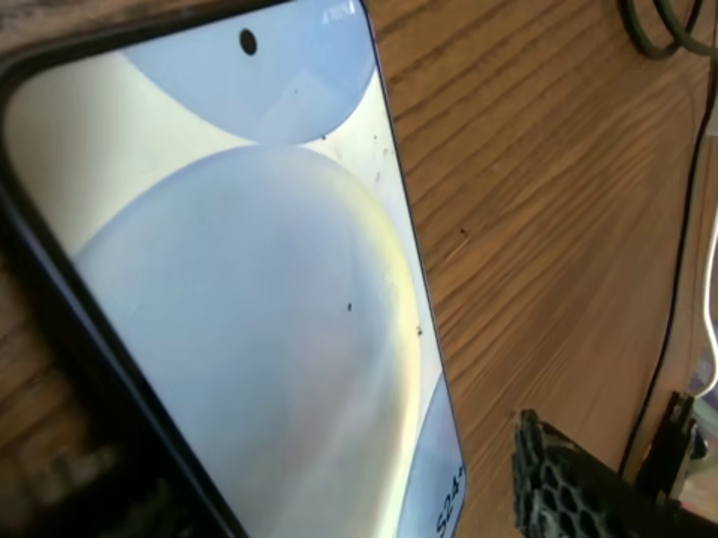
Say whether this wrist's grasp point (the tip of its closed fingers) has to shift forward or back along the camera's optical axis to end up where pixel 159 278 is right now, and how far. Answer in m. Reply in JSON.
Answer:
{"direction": "back", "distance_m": 0.019}

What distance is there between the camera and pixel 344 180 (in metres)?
0.102

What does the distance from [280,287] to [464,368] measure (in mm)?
90

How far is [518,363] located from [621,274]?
122 millimetres

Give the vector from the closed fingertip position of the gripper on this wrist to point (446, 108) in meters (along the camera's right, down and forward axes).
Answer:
(0.020, -0.077, 0.034)

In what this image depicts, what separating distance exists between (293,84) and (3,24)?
42 millimetres

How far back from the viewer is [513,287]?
178 millimetres

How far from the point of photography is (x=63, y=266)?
66 millimetres

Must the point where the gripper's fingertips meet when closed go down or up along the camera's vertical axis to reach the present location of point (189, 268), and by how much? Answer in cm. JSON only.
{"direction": "up", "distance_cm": 3.4}

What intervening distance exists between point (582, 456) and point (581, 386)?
0.667 feet

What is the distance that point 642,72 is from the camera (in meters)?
0.233

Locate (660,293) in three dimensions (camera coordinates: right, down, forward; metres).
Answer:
(0.227, 0.019, 0.353)

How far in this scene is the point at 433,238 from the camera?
13.6 centimetres

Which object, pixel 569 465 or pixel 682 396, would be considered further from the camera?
pixel 682 396

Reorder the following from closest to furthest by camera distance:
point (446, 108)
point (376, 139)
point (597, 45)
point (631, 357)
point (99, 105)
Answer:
1. point (99, 105)
2. point (376, 139)
3. point (446, 108)
4. point (597, 45)
5. point (631, 357)

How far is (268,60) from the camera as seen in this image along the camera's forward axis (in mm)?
83

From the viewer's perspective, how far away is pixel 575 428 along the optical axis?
0.267 m

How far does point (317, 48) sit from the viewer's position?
9.1 cm

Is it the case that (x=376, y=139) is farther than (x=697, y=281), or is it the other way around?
(x=697, y=281)

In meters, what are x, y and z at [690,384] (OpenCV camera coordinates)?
(0.395, 0.138, 0.557)

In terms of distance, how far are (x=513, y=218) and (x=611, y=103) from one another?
0.093 m

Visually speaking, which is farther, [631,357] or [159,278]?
[631,357]

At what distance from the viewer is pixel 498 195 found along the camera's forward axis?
157mm

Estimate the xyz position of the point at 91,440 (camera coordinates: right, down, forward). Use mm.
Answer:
(-43, 28, 80)

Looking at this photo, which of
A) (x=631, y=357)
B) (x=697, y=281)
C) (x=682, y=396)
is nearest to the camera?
(x=631, y=357)

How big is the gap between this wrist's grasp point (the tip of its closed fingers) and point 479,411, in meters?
0.094

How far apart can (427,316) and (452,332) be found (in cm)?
2.1
